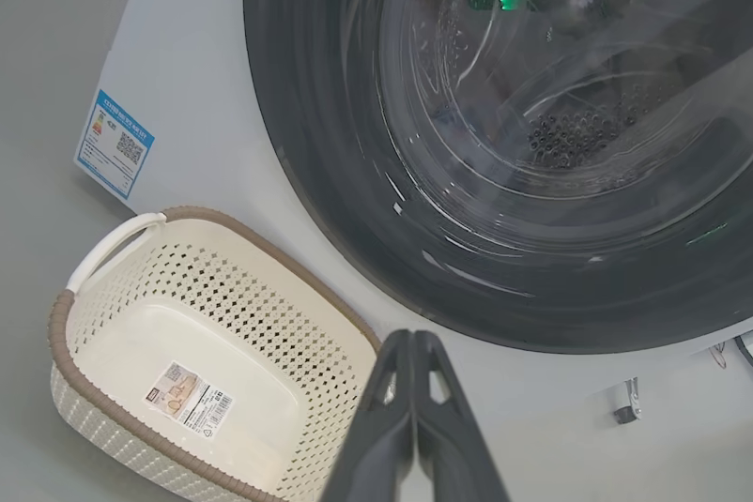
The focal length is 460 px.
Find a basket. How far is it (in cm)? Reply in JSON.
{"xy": [213, 351], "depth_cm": 53.1}
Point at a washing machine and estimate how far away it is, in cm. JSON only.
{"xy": [589, 140], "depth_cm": 39.7}
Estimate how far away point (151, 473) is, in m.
0.380
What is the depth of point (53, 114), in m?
0.546
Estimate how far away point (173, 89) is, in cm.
42.3
